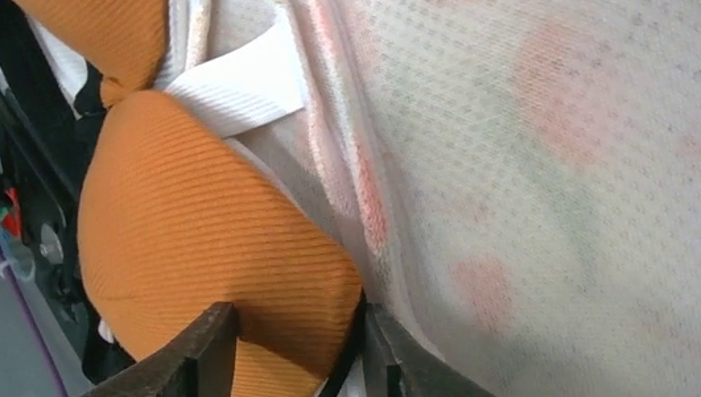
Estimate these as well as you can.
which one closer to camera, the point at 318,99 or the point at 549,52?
the point at 549,52
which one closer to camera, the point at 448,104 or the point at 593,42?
the point at 593,42
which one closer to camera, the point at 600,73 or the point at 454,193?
the point at 600,73
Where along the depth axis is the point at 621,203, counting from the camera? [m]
roughly 0.115 m
